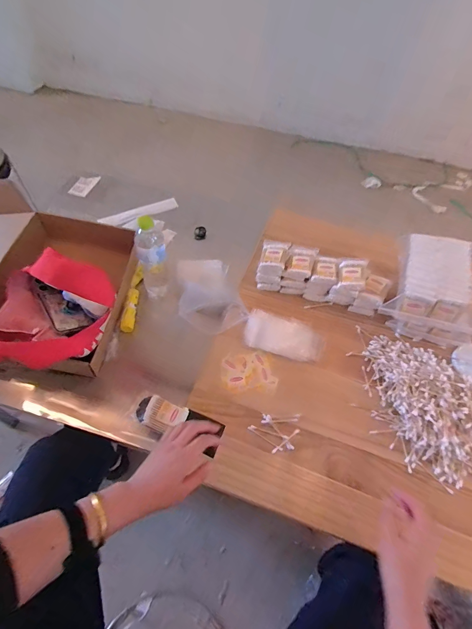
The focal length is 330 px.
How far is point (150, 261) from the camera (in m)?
0.779
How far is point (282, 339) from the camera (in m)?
0.716
